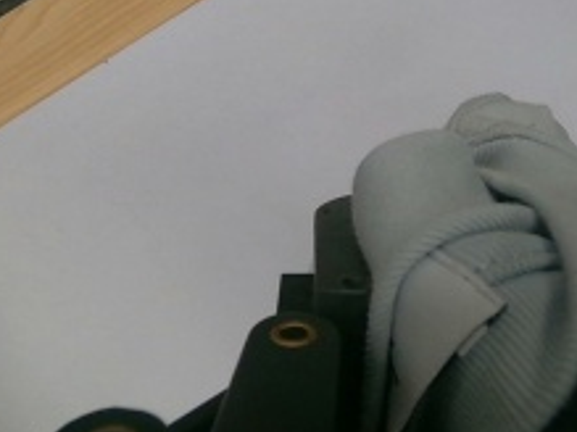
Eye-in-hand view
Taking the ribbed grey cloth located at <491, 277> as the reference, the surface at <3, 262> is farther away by 321 mm.
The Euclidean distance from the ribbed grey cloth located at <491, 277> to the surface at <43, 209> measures 379 mm.
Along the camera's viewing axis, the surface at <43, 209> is 395 mm out.
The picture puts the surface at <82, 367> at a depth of 372 mm.
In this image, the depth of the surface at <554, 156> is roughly 83 mm.
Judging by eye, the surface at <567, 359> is 62 mm from the camera.
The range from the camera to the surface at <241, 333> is 369 mm.
